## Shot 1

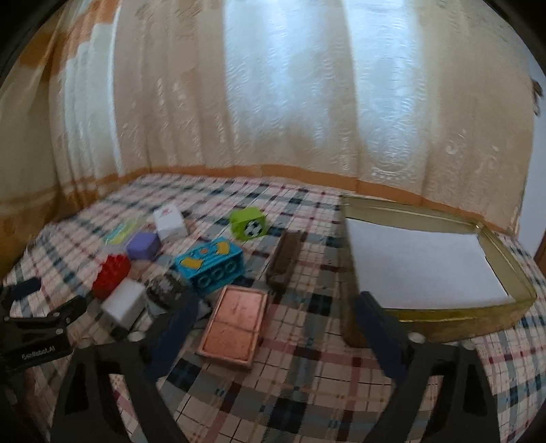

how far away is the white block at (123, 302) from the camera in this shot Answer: Looks like 15.6 centimetres.
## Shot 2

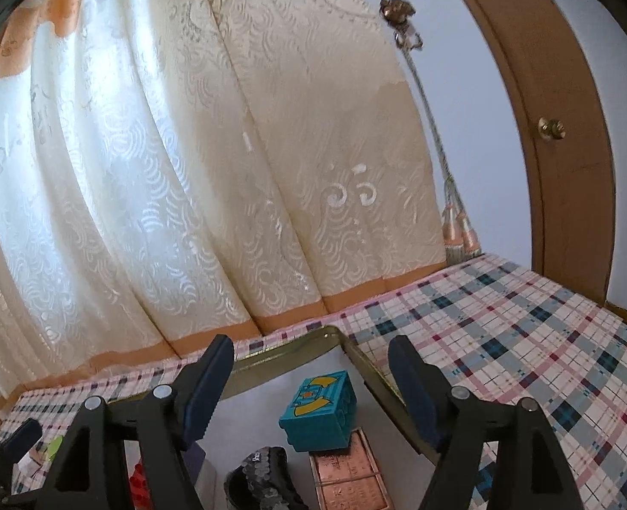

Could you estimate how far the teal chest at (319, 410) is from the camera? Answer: Close to 14.7 centimetres.
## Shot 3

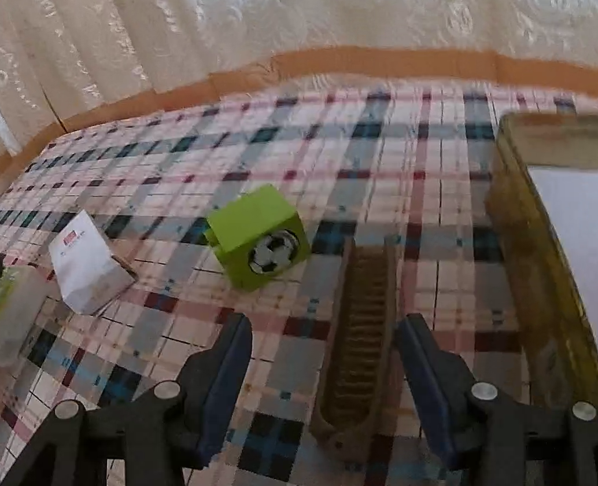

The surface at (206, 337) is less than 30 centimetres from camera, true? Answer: Yes
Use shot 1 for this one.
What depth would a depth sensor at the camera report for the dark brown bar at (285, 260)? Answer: Roughly 22.4 centimetres.
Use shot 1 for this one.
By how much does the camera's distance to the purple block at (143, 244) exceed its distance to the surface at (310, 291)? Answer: Around 3.2 centimetres deeper.
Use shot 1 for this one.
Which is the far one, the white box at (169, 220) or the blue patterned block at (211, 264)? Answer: Probably the white box.
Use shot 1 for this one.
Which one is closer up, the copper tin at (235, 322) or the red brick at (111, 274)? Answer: The copper tin.
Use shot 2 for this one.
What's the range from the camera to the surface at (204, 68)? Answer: Depth: 24.1 centimetres.
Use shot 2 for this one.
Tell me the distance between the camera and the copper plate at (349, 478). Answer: Close to 11.8 centimetres.
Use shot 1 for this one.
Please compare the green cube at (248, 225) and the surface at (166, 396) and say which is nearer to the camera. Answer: The surface at (166, 396) is closer to the camera.
